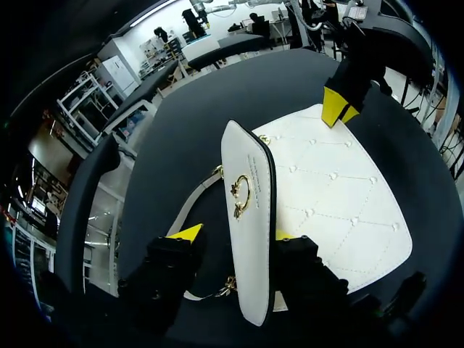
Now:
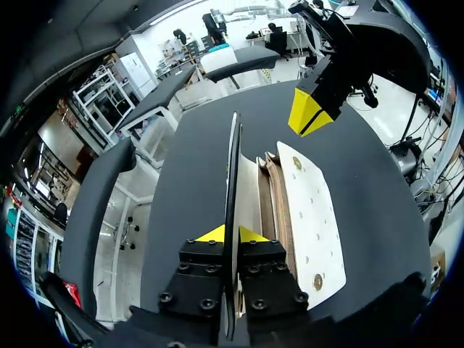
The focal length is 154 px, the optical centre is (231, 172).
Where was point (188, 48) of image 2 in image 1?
[170, 46]
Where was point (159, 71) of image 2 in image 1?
[142, 72]
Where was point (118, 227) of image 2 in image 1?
[111, 233]
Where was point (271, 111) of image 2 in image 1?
[261, 75]
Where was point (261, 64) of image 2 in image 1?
[244, 49]
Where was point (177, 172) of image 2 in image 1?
[154, 151]
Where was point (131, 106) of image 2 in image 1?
[116, 109]
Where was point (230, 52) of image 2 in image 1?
[213, 40]
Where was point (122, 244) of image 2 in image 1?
[116, 251]
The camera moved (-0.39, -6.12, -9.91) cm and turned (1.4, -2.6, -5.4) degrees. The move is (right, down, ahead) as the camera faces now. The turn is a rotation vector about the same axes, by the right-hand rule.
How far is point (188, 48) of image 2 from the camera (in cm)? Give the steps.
In image 1: (170, 46)
Lens distortion: too large to triangulate
Depth ~ 332.2 cm
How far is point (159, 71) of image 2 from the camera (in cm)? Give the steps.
In image 1: (142, 72)
Lens distortion: too large to triangulate
Depth ~ 371.2 cm
